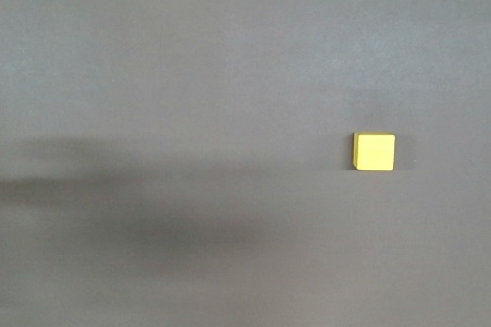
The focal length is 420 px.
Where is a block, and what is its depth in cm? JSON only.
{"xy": [373, 152], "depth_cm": 57.8}
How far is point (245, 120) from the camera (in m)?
0.62
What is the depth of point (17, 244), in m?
0.67
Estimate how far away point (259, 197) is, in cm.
64.2
